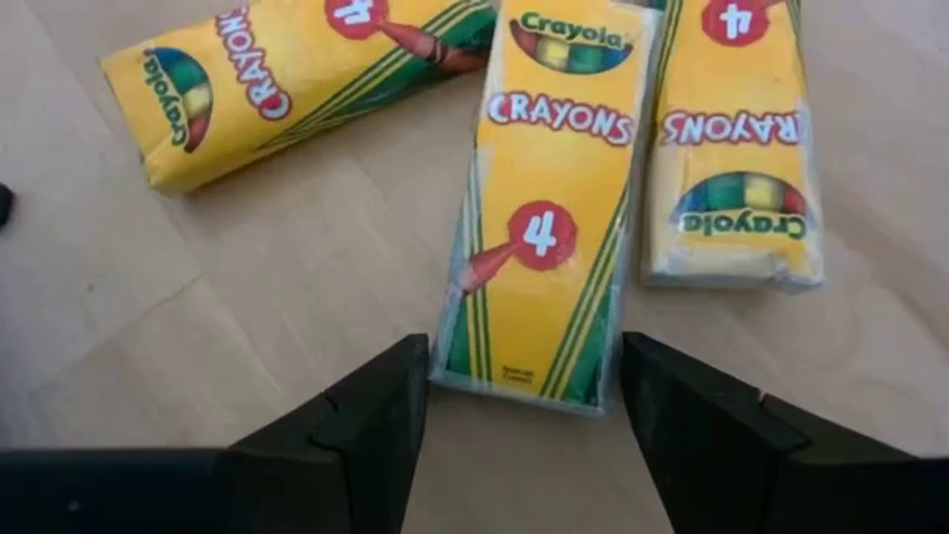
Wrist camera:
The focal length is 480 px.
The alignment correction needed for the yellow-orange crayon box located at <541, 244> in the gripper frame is 0.2 centimetres to the right and 2.7 centimetres up.
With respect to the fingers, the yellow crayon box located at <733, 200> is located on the right.
